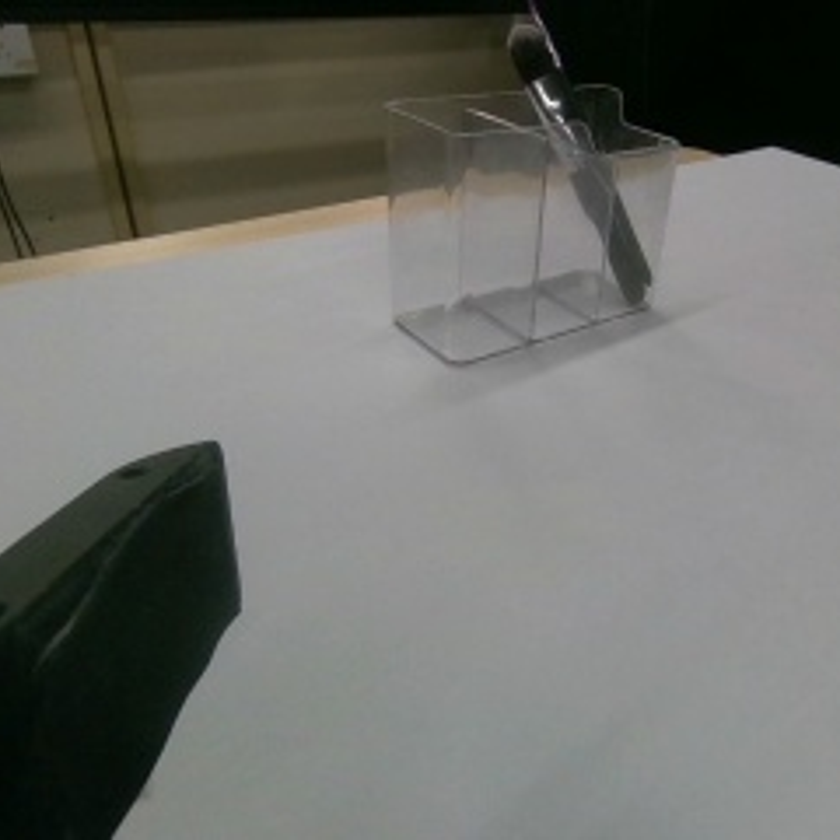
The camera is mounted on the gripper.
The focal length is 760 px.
What's the organizer at 526,215's width, in mm? A rough figure will do. Answer in a sentence. It measures about 133 mm.
distance camera the organizer at 526,215
(in mm) A rough figure will do. Tell me briefly. Roughly 317 mm from the viewpoint.
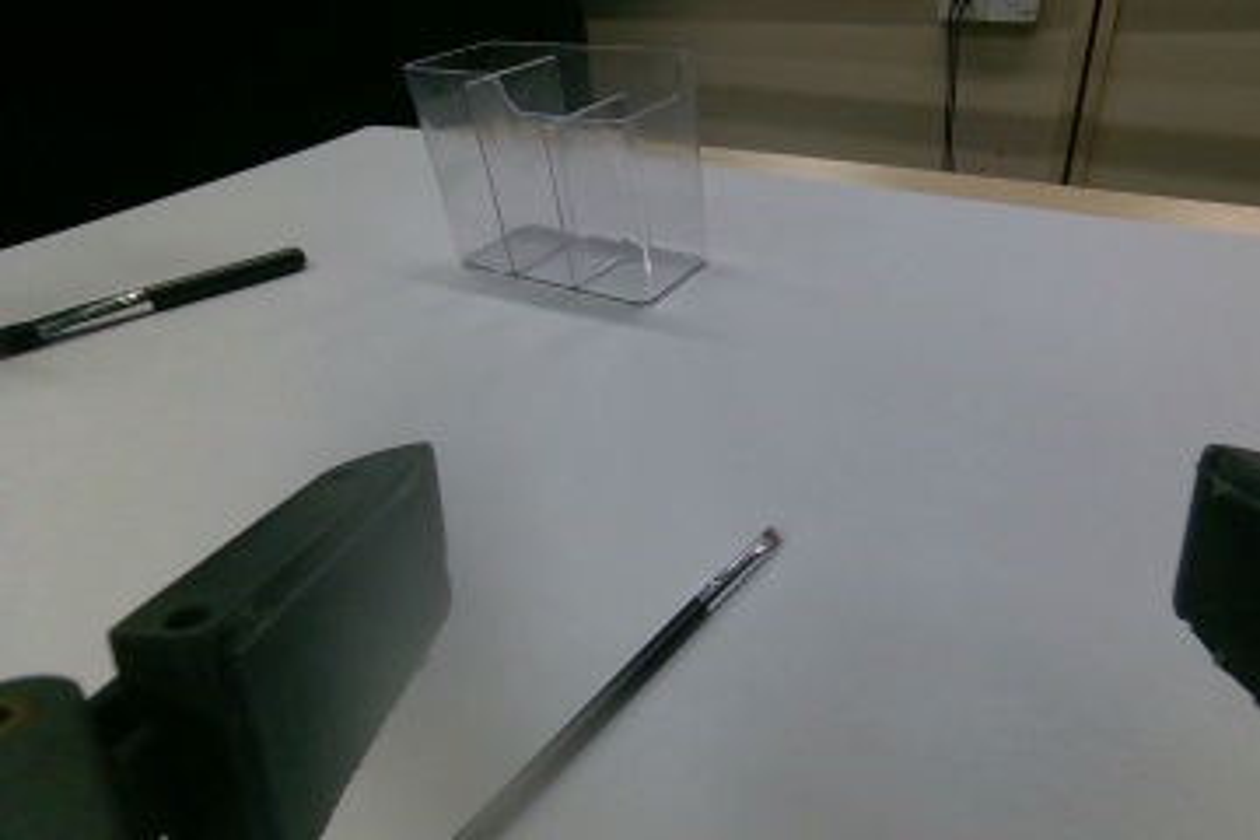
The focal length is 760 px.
distance camera the organizer at 558,120
(in mm) A rough figure will do. Tell me briefly. Roughly 318 mm from the viewpoint.
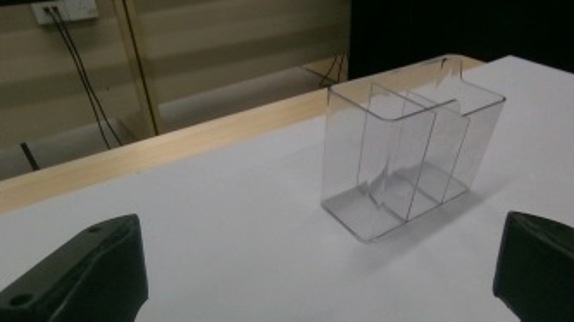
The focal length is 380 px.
distance camera the organiser at 411,117
(in mm) A rough figure will do. Tell me briefly. Roughly 223 mm from the viewpoint.
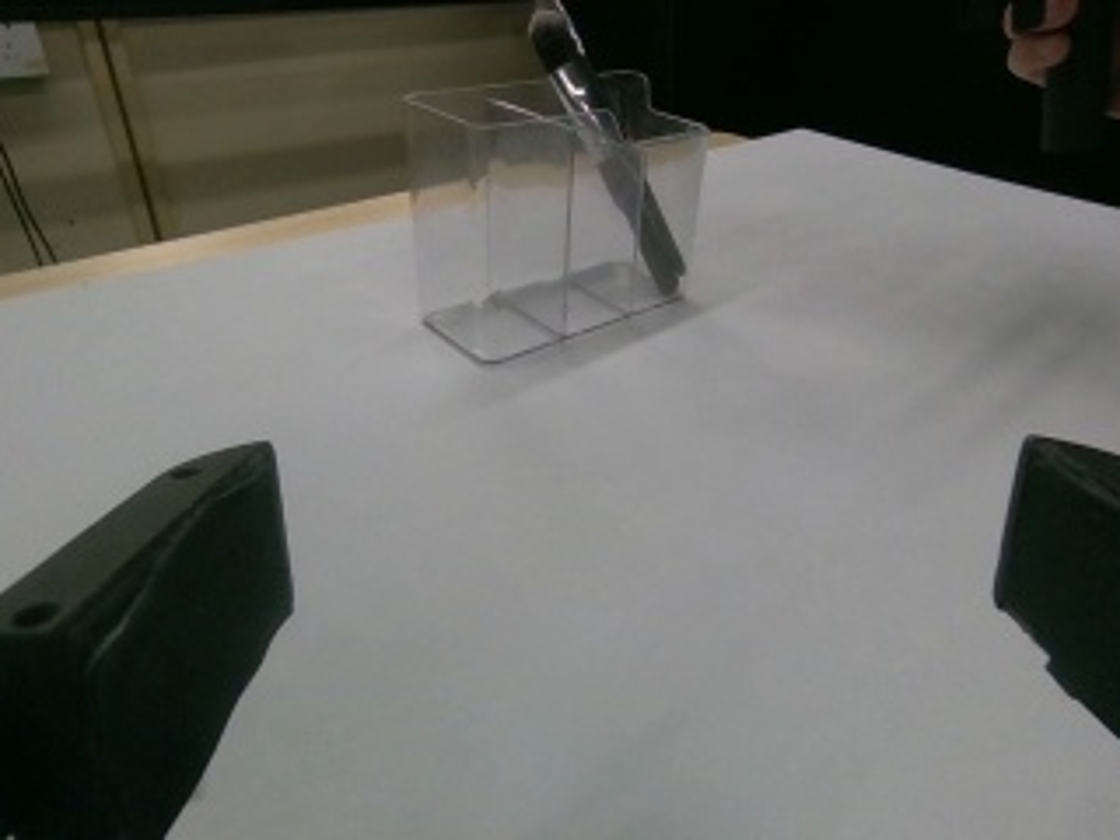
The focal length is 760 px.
distance camera the organizer at 554,208
(in mm) A rough figure will do. Tell me briefly. Roughly 308 mm from the viewpoint.
